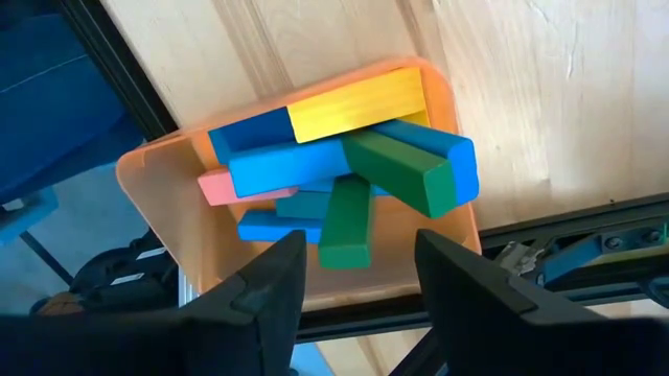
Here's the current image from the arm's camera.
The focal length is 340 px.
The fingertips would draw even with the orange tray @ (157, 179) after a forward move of 4 inches.
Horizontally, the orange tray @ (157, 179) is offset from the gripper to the left.
